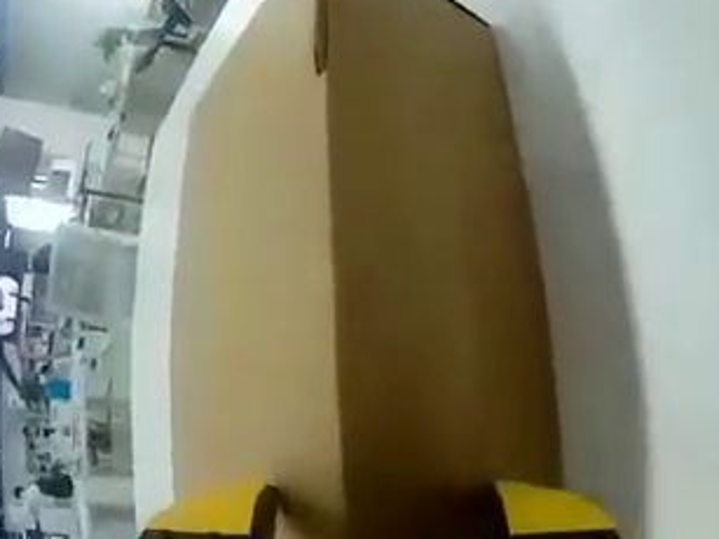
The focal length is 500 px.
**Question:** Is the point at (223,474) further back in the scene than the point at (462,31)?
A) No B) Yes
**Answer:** A)

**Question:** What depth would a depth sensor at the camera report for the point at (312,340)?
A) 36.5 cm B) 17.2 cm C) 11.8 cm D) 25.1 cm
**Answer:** C)

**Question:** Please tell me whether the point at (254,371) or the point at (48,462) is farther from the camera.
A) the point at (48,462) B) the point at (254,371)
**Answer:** A)

